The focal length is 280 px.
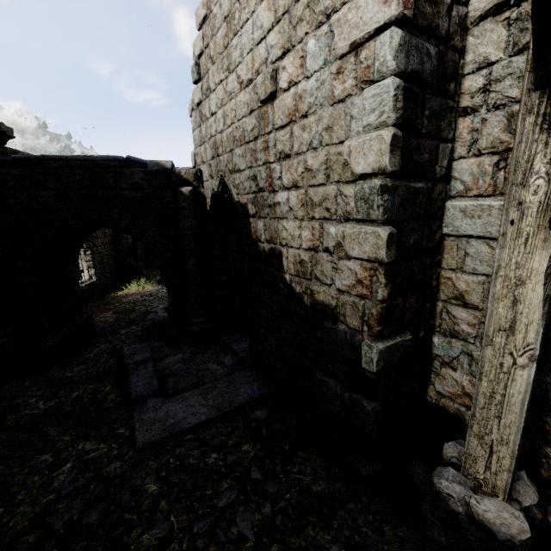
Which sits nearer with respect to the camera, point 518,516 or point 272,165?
point 518,516

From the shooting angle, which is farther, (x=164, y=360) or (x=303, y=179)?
(x=164, y=360)

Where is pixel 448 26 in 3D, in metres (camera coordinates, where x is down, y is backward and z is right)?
(-2.39, -2.64, 1.65)

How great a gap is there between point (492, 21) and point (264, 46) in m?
2.69

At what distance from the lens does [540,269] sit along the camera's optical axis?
1.61m

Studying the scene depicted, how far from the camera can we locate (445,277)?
3350 millimetres

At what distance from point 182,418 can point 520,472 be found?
13.7ft

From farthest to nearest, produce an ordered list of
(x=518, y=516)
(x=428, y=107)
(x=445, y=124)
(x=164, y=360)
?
(x=164, y=360), (x=445, y=124), (x=428, y=107), (x=518, y=516)

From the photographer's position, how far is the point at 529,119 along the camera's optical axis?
1.53 m

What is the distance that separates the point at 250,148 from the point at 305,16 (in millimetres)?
1887

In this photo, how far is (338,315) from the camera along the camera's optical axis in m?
3.42

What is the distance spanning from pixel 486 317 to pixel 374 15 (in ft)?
8.67

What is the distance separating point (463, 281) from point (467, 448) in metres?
1.81

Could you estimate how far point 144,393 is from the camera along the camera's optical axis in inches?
199

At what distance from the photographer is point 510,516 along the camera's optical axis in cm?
189

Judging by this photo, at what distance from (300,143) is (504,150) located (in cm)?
216

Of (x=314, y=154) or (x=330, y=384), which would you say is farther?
(x=330, y=384)

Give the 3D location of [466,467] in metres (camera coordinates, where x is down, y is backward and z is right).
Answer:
(1.47, -2.12, 1.46)

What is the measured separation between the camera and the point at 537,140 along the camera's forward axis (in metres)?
1.53

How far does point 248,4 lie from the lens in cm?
409

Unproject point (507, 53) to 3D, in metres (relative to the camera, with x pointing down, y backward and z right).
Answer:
(-2.07, -2.57, 2.17)

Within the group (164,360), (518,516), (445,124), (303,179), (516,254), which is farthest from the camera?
(164,360)

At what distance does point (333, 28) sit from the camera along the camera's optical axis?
2.84 meters
